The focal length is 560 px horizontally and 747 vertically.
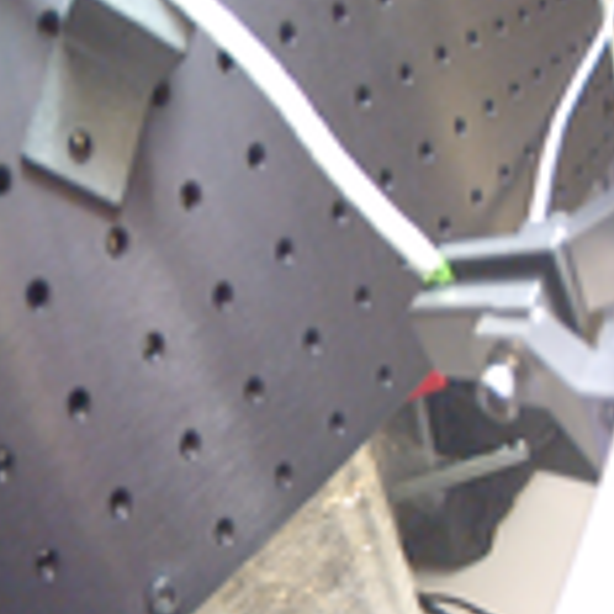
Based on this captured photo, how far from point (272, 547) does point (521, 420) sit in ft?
2.705

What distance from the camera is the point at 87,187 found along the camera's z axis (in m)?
0.142

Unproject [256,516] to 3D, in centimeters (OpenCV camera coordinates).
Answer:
(-1.7, 5.2, 18.0)

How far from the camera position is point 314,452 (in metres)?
0.194

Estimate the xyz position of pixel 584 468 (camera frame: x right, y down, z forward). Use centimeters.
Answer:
(68.3, 30.0, 123.4)

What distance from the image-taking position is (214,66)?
168 millimetres

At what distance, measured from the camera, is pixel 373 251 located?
207mm

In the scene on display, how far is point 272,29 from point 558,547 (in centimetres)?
118.3

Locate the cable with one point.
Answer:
(314, 140)

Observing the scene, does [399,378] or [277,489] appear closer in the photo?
[277,489]

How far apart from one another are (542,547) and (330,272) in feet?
3.724

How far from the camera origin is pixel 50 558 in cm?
14.7

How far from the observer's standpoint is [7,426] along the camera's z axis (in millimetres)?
134

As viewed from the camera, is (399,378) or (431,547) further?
(431,547)

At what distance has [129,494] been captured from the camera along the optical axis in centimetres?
15.7

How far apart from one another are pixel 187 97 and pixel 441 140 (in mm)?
115

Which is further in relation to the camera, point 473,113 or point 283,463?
point 473,113

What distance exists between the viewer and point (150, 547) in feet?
0.520
